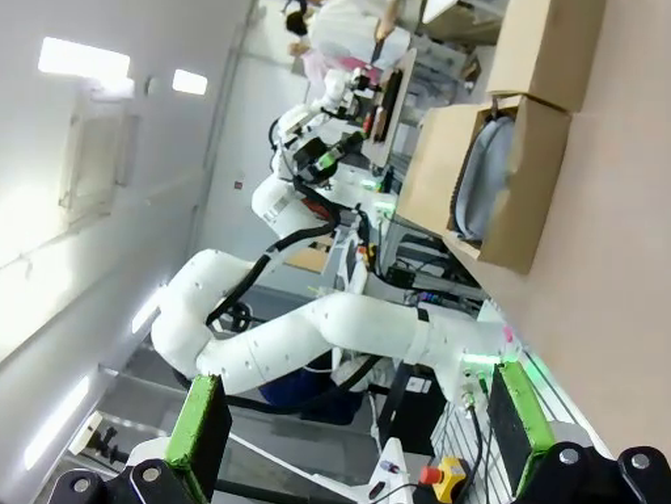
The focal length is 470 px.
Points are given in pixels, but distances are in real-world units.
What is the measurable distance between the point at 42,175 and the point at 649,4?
2.649 metres

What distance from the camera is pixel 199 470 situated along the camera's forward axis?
0.104 metres

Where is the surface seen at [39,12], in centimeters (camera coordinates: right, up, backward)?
(-141.0, 115.3, -178.5)

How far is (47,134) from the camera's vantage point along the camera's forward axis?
218.2 cm

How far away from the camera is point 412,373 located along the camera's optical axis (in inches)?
89.87

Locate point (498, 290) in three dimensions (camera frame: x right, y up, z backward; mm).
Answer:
(268, -63, -754)

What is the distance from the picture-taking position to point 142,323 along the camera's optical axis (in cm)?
421.0

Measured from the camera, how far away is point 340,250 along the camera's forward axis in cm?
346.3

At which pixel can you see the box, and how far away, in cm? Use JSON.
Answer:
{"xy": [506, 196], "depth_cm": 63.6}

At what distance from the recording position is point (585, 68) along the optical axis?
573 millimetres

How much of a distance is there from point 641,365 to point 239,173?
5100 mm

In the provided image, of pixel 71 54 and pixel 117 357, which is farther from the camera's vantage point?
pixel 117 357

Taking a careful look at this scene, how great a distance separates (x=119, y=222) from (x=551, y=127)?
338.8cm

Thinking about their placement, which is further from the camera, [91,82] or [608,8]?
[91,82]

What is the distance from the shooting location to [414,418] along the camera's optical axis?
2276 mm

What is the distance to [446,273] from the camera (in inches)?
102.97

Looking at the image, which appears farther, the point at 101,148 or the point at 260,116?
the point at 260,116

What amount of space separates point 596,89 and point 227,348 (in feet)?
2.522
